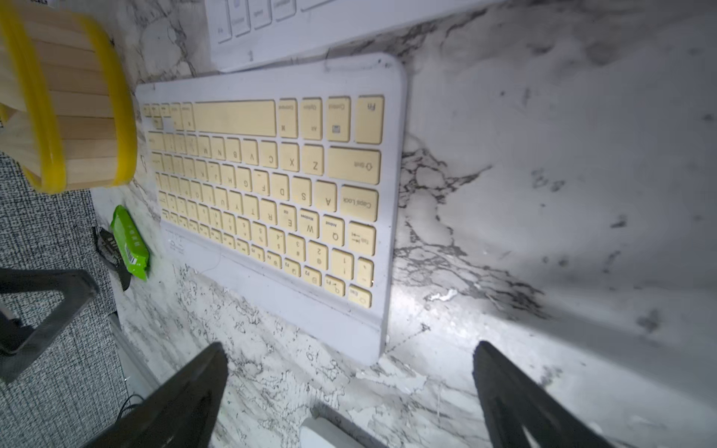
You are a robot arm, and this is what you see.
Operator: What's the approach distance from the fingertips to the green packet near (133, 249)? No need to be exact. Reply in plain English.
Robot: The gripper's remaining advance to be level with the green packet near (133, 249) is 19 cm.
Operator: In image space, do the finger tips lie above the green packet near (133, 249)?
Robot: No.
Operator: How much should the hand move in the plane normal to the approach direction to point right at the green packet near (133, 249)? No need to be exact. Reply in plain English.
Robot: The sideways and vertical offset from the gripper's axis to the green packet near (133, 249) is 26 cm left and 8 cm down.
